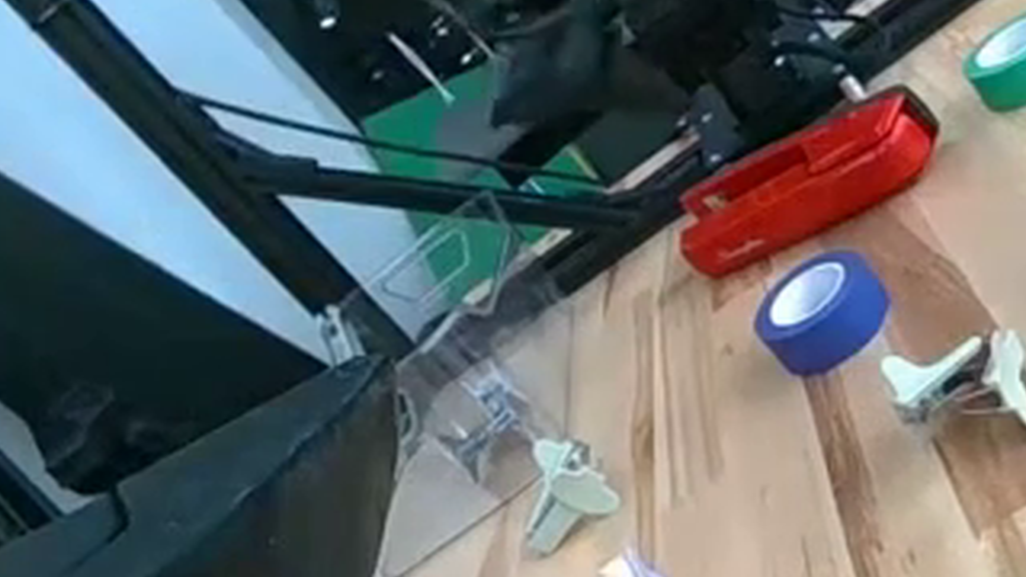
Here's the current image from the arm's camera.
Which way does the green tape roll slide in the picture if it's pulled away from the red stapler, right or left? right
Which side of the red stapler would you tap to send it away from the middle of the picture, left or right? left
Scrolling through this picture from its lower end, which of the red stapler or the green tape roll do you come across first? the red stapler
